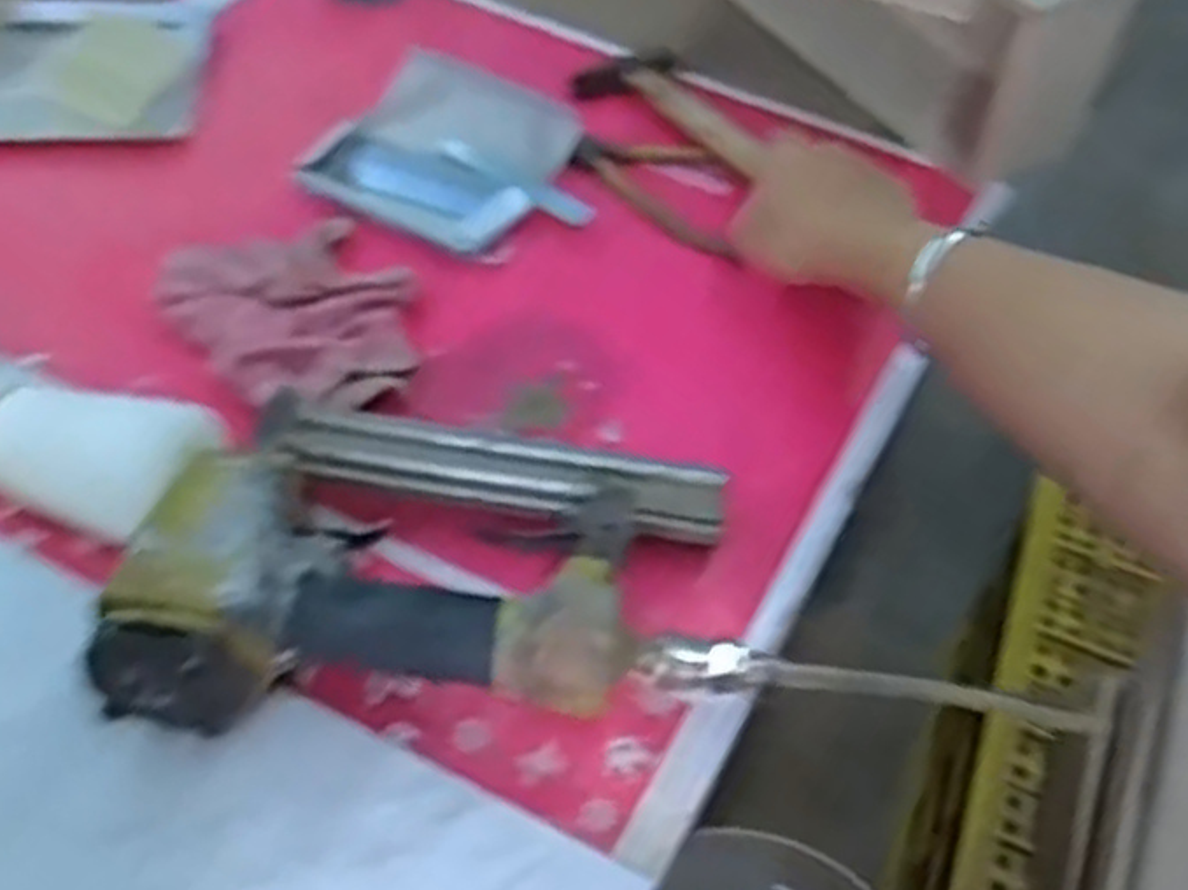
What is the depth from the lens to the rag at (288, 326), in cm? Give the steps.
Opposite edges: (155, 293), (418, 293)
Real size across the view ~ 13.4 cm
Size in pixels = 418 - 155 = 263 px
Focal length ~ 1260 px
Depth = focal length * real size / size in pixels = 1260 * 13.4 / 263 = 64.2 cm
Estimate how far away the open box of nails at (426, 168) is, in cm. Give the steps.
Opposite edges: (348, 121), (591, 220)
Real size across the view ~ 15.3 cm
Size in pixels = sqrt((591 - 348)**2 + (220 - 121)**2) = 262 px
Depth = focal length * real size / size in pixels = 1260 * 15.3 / 262 = 73.6 cm
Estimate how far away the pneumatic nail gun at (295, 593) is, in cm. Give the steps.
Opposite edges: (124, 552), (636, 642)
Real size across the view ~ 21.2 cm
Size in pixels = sqrt((636 - 124)**2 + (642 - 552)**2) = 520 px
Depth = focal length * real size / size in pixels = 1260 * 21.2 / 520 = 51.4 cm
